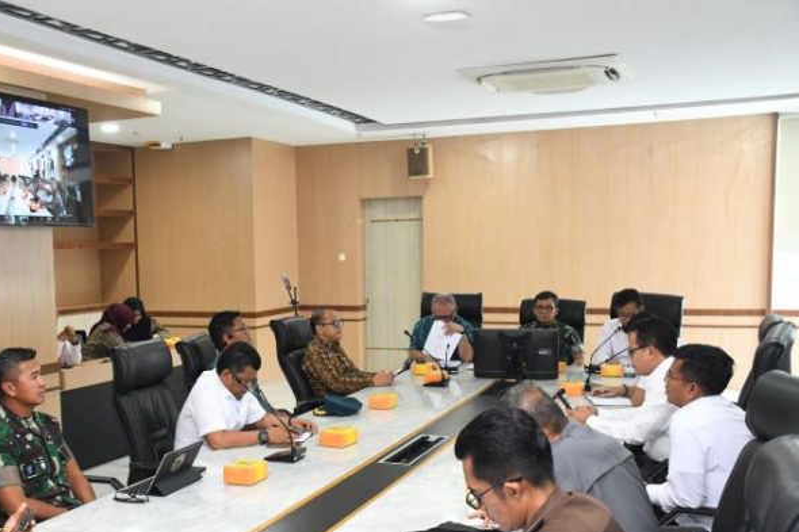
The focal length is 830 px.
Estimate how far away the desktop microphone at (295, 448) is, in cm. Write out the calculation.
Opposite edges: (255, 380), (274, 461)
Actual span across the line of sight ≈ 32.0 cm
Span in pixels = √((274 - 255)² + (461 - 380)²) = 83 px
Distance = focal length × actual span / span in pixels = 830 × 32.0 / 83 = 320.0 cm
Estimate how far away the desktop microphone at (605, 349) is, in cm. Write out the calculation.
Opposite edges: (616, 319), (592, 373)
Actual span across the line of sight ≈ 36.6 cm
Span in pixels = √((616 - 592)² + (373 - 319)²) = 59 px
Distance = focal length × actual span / span in pixels = 830 × 36.6 / 59 = 514.9 cm
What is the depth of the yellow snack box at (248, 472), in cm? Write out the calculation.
Opposite edges: (223, 472), (268, 472)
Actual span across the line of sight ≈ 15.8 cm
Span in pixels = 268 - 223 = 45 px
Distance = focal length × actual span / span in pixels = 830 × 15.8 / 45 = 291.4 cm
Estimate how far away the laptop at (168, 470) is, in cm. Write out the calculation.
Opposite edges: (114, 497), (196, 458)
Actual span across the line of sight ≈ 31.4 cm
Span in pixels = √((196 - 114)² + (497 - 458)²) = 91 px
Distance = focal length × actual span / span in pixels = 830 × 31.4 / 91 = 286.4 cm
